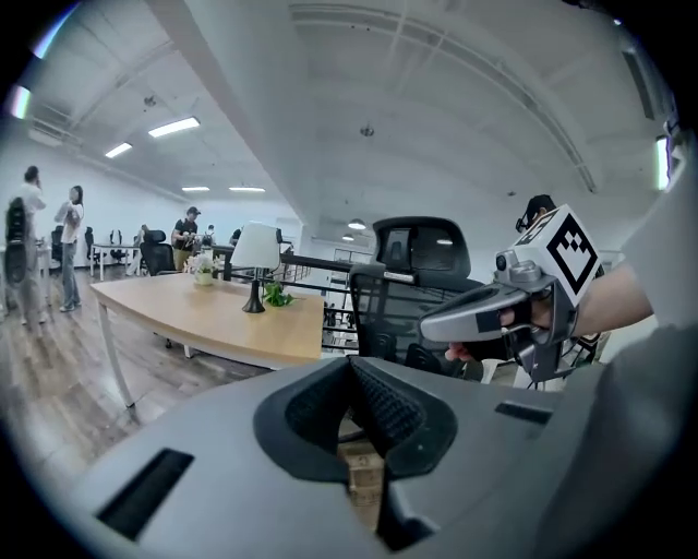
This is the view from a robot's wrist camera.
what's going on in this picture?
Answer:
a fisheye view over a grey gripper shows a bright open room with a wooden table, office chairs, a few people standing around, and an arm on the right holding a device with a black and white marker on it.
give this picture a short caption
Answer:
gripper's view of a busy open office
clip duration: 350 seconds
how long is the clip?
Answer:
the clip is 350 seconds long.
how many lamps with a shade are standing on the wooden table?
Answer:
just one
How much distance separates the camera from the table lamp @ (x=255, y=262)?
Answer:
roughly 0.581 m
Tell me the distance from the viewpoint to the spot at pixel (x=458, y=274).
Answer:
roughly 0.413 m
